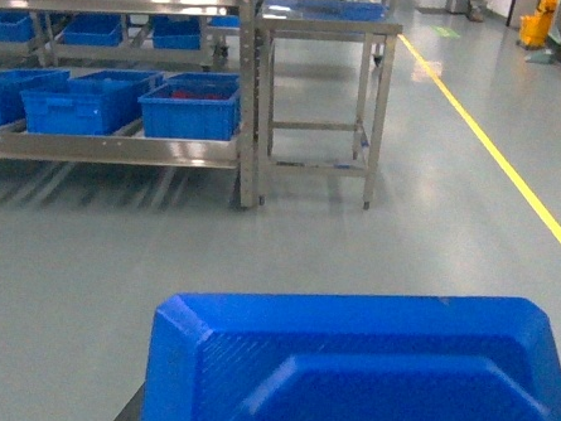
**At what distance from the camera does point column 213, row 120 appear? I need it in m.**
1.94 m

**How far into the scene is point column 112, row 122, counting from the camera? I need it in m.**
2.06 m

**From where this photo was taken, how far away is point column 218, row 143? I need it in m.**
1.94 m

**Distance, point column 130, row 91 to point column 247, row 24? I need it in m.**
0.69 m

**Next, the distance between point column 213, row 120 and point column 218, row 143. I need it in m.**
0.09 m

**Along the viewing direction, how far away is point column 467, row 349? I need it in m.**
0.07 m

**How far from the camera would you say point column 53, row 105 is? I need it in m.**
1.96 m

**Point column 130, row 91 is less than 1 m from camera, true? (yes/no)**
no

